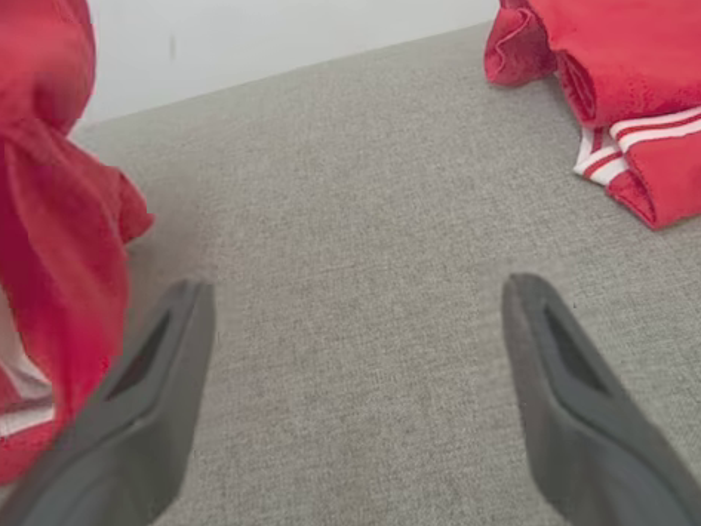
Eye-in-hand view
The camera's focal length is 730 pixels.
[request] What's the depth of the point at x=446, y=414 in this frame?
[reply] 8.1 in.
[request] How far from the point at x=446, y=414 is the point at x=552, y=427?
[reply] 4.8 in.
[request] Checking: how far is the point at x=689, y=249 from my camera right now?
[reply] 9.1 in.
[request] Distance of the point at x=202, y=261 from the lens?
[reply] 11.3 in.
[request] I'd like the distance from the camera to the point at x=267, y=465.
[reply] 8.1 in.
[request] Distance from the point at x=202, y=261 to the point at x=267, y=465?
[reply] 4.2 in.
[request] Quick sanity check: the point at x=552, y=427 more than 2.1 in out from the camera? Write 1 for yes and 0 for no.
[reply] 1
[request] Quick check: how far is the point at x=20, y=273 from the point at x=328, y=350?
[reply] 3.7 in.
